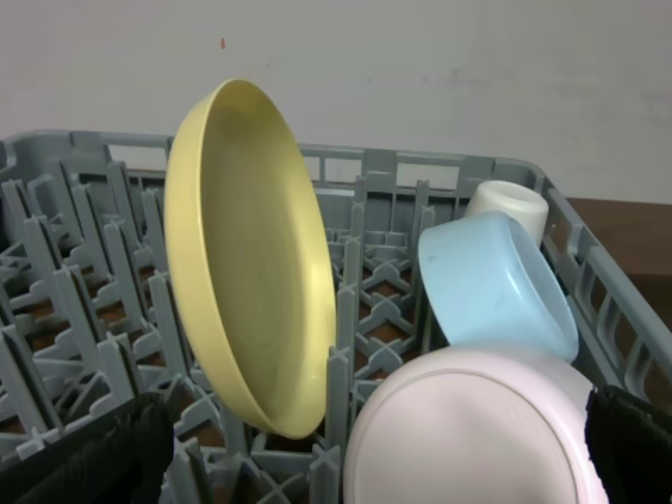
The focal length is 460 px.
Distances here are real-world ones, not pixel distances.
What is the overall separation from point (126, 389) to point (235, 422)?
5.9 centimetres

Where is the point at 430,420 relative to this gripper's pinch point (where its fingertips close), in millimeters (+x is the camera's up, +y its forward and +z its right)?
(-29, 71, 28)

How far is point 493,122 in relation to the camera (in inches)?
22.04

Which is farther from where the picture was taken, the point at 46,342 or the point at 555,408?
the point at 46,342

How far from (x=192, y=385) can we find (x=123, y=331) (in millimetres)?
88

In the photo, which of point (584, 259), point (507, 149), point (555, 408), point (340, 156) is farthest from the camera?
point (507, 149)

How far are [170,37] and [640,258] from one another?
0.593m

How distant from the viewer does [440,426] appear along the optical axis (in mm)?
163

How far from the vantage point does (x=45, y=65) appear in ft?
1.930

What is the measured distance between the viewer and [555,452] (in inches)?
5.58

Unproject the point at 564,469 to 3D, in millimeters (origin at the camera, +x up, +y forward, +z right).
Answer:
(-70, 139, 73)

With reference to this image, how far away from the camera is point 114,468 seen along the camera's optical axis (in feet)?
0.258

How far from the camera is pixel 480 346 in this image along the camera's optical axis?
6.99 inches

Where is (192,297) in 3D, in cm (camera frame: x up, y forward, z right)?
(-1.6, 16.6, -5.0)

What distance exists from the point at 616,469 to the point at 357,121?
0.540m

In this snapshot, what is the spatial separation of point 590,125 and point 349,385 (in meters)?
0.506

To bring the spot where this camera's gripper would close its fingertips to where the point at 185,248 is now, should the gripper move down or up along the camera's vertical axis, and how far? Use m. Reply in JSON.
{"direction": "up", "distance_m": 0.035}

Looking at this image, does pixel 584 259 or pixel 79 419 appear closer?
pixel 79 419

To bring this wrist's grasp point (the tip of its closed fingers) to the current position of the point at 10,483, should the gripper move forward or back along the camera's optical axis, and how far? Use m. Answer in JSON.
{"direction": "back", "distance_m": 0.032}

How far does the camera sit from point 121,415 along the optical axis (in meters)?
0.083

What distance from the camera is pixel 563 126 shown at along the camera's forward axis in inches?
21.72

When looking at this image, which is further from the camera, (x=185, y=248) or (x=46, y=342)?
(x=46, y=342)

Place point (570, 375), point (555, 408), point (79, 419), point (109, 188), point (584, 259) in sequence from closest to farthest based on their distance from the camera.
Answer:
point (555, 408), point (570, 375), point (79, 419), point (584, 259), point (109, 188)

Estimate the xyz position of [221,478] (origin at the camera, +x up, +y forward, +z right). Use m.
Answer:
(-0.121, 0.247, -0.060)

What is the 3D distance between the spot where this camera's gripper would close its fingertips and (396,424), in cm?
8.6

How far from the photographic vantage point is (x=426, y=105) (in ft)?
1.835

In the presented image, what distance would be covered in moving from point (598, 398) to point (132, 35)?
624 mm
